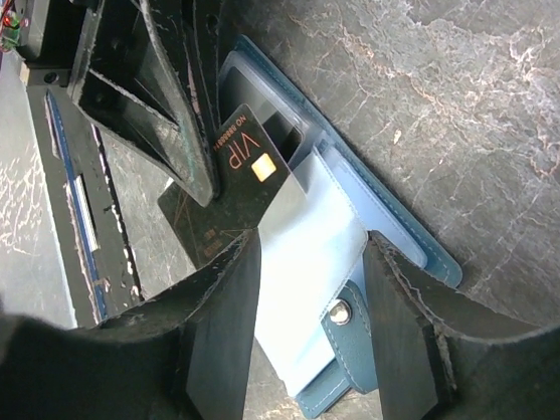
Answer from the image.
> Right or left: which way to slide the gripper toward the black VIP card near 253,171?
left
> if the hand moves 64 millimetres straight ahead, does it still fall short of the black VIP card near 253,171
no
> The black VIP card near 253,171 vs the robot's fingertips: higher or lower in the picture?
higher
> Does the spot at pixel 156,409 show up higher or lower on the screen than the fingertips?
lower
